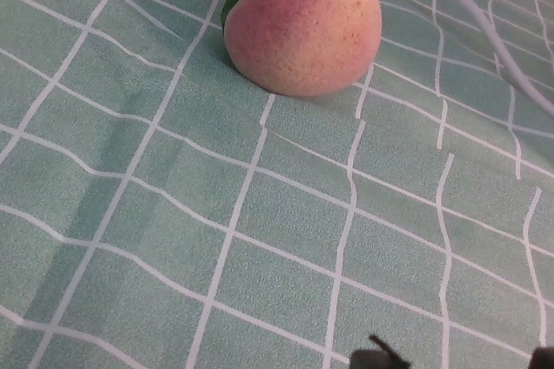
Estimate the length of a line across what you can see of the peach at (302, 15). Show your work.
Actual size ≈ 7.4 cm
Opposite edges: (223, 15), (381, 15)
Size in the image = 381 - 223 = 158 px
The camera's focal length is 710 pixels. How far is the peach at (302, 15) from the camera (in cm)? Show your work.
Distance = focal length * actual size / size in the image = 710 * 7.4 / 158 = 33.3 cm
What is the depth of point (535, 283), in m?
0.344
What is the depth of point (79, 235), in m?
0.250
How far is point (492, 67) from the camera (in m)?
0.477
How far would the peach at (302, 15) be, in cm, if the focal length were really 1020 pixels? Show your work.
Distance = focal length * actual size / size in the image = 1020 * 7.4 / 158 = 47.8 cm
